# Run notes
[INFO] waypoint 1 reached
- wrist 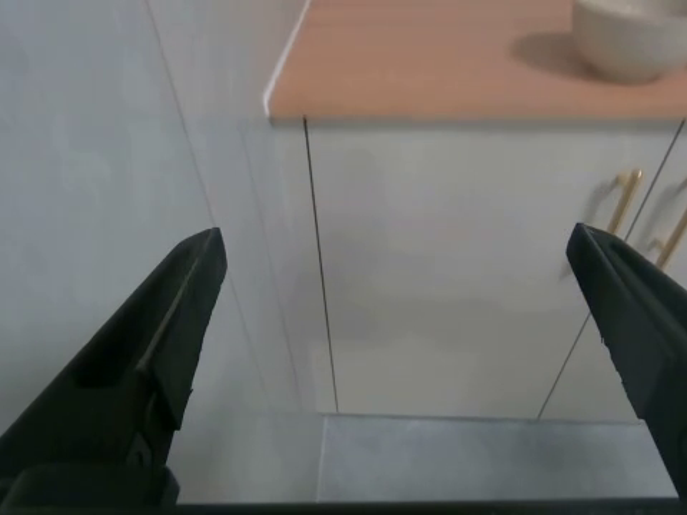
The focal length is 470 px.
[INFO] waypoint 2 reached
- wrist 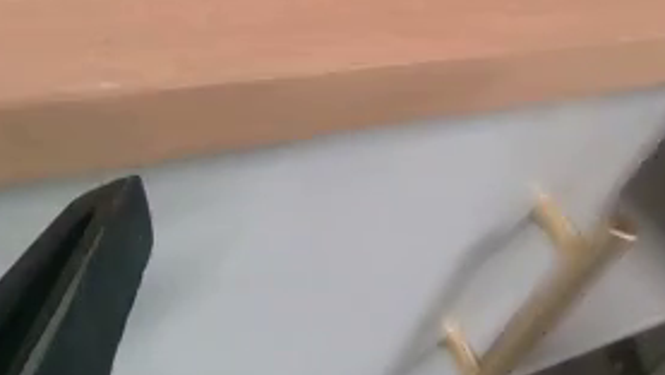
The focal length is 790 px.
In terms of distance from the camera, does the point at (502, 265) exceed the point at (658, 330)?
no

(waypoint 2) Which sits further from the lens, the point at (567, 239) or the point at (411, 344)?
the point at (411, 344)

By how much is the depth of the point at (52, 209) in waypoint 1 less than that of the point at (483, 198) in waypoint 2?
8.2 cm

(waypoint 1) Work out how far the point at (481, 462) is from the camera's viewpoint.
91.7 cm

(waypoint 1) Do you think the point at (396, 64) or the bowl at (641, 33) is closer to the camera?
the bowl at (641, 33)

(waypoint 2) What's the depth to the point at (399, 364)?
35.6 cm

